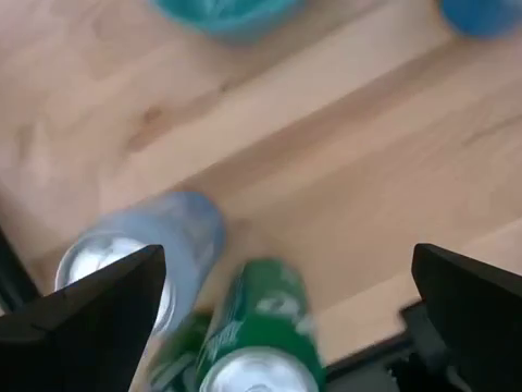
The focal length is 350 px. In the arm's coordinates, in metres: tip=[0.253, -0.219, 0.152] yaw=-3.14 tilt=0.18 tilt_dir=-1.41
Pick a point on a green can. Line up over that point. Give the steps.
Green can: at (258, 333)
Going straight down, the gripper lands at: (275, 187)
Error right in the picture ≈ -0.011 m
Error up in the picture ≈ -0.052 m
Picture right, in the arm's axes = (cos(yaw), sin(yaw)) = (cos(-3.14), sin(-3.14)) = (-1.000, -0.002)
Picture up, in the arm's axes = (-sin(yaw), cos(yaw)) = (0.002, -1.000)
Move = error right * picture right + error up * picture up = -0.011 * (-1.000, -0.002) + (-0.052) * (0.002, -1.000) = (0.011, 0.052) m
Goal = tip + move = (0.253, -0.219) + (0.011, 0.052) = (0.264, -0.167) m
Distance to move = sqrt(0.011^2 + 0.052^2) = 0.053 m
Lined up already (within 0.02 m)? 0.053 >= 0.02, so no
